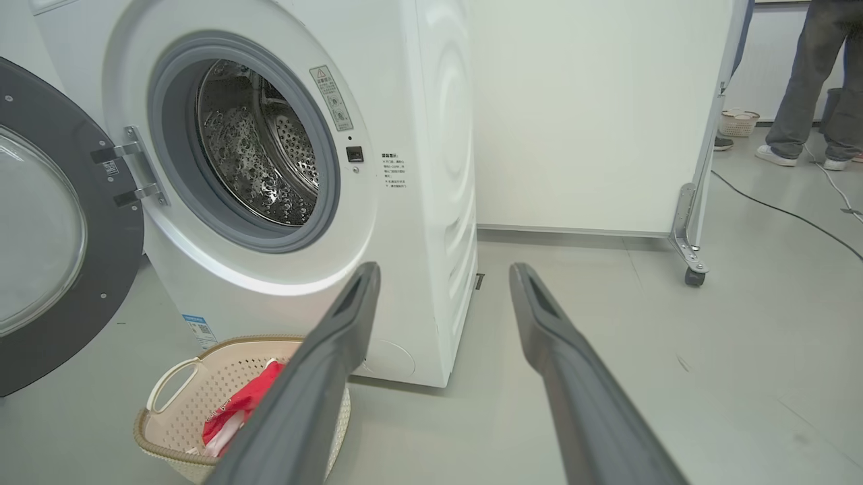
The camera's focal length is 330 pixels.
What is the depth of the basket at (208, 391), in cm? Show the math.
Real size ≈ 22.9 cm
Endpoints: (162, 458), (247, 337)
Size in pixels = sqrt((247 - 162)^2 + (458 - 337)^2) = 148 px
Depth = focal length * real size / size in pixels = 330 * 22.9 / 148 = 51.1 cm
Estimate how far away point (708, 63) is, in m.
0.735
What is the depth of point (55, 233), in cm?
44.2
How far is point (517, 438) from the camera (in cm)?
55.4
